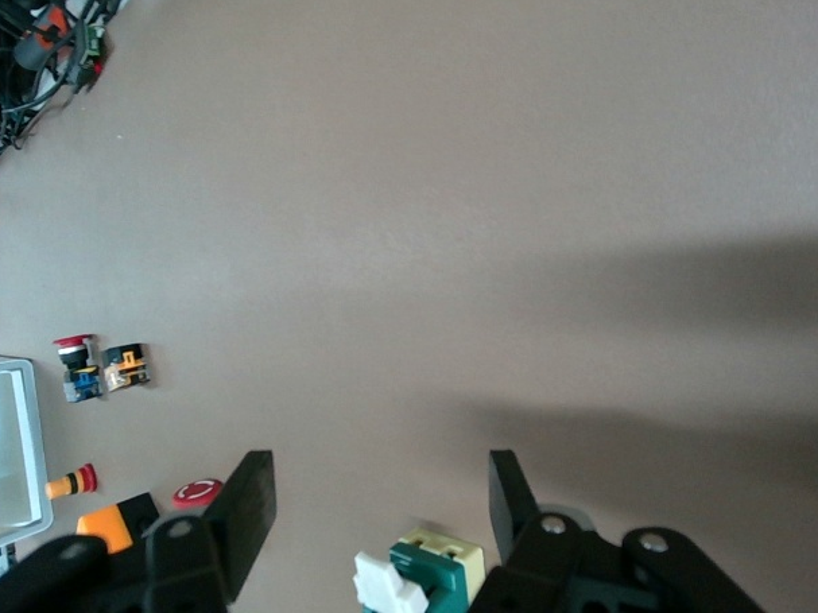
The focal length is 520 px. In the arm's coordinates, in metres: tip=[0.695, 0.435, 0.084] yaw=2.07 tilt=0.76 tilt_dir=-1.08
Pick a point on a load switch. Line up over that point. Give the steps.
Load switch: pixel (430, 571)
Going straight down, the gripper lands at: (531, 408)
Gap right in the image ≈ -0.038 m
Gap up in the image ≈ -0.084 m
Image right, in the arm's axes = (cos(yaw), sin(yaw)) = (cos(2.07), sin(2.07)) = (-0.479, 0.878)
Image up, in the arm's axes = (-sin(yaw), cos(yaw)) = (-0.878, -0.479)
Move = gap right × image right + gap up × image up = -0.038 × (-0.479, 0.878) + (-0.084) × (-0.878, -0.479) = (0.092, 0.007) m
New position = tip + move = (0.695, 0.435) + (0.092, 0.007) = (0.787, 0.442) m
Distance to move = √(0.092² + 0.007²) = 0.092 m
Lined up already (within 0.02 m)? 0.092 ≥ 0.02, so no
